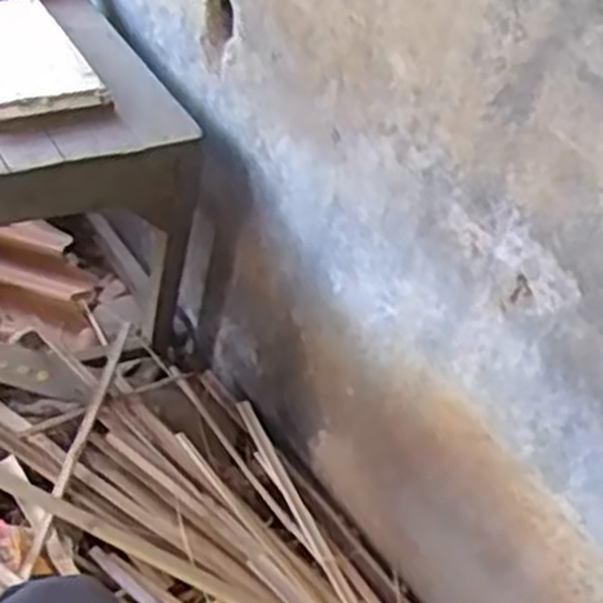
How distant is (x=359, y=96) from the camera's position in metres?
0.967

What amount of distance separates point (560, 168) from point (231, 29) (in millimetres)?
482

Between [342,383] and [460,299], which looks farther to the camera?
[342,383]

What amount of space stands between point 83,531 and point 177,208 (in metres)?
0.412

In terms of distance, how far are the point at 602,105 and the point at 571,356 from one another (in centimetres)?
21.5

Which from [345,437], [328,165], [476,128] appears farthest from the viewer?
[345,437]

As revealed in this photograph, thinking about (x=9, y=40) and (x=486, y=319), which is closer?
(x=486, y=319)

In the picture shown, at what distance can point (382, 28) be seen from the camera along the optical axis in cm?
92.8

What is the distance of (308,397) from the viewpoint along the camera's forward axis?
1.216 m

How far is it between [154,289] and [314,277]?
31.4cm

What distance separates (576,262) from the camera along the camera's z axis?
0.819 meters

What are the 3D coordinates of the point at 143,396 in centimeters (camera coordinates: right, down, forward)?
(-21.0, 12.6, 125.8)

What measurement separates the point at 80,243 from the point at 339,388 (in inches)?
21.81

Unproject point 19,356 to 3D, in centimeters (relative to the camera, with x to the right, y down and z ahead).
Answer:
(-38.5, 7.4, 127.5)

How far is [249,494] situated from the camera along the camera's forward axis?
1.214 meters

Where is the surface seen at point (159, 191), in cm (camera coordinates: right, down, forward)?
(-17.0, -13.1, 114.4)

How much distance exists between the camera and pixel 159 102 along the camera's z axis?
47.03 inches

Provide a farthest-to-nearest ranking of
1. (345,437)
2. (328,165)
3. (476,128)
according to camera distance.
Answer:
(345,437)
(328,165)
(476,128)

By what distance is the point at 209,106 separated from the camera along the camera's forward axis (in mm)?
1176

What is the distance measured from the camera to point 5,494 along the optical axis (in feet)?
3.710

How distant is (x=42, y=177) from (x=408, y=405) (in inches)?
18.52

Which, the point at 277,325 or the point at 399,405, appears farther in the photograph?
the point at 277,325

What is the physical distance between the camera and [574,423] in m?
0.862
